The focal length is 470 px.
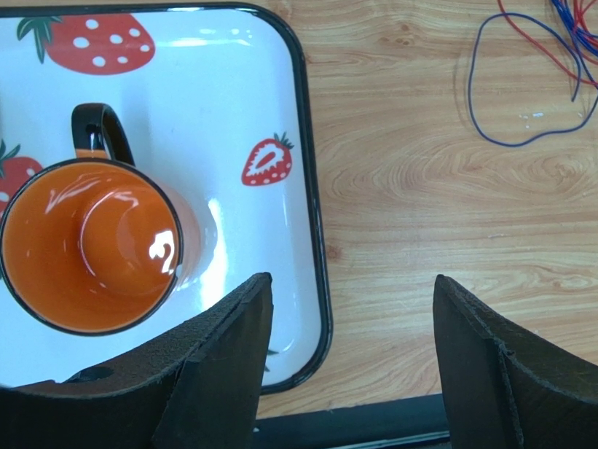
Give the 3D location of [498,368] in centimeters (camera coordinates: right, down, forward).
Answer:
(3.5, 2.5, 7.8)

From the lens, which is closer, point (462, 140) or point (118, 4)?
point (118, 4)

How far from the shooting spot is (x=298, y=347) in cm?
33.5

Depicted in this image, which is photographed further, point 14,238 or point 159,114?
point 159,114

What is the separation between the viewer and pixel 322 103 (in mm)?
345

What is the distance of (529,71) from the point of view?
356mm

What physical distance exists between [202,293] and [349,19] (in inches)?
8.84

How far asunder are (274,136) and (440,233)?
0.143 m

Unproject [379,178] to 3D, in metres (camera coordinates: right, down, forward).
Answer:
(0.060, -0.034, 0.349)

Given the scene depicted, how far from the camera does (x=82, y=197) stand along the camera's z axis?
0.303 metres

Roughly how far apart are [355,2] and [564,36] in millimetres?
173

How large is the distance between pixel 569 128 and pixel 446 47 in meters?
0.121

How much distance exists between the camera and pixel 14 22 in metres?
0.321

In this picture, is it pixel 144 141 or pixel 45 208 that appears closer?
pixel 45 208

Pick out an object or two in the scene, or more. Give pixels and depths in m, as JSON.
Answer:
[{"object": "orange mug", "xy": [89, 246], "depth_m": 0.324}, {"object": "strawberry tray", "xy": [210, 71], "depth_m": 0.335}]

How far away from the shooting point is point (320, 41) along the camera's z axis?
1.132 ft

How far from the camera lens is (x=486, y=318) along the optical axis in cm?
10.1

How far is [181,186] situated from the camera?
336mm
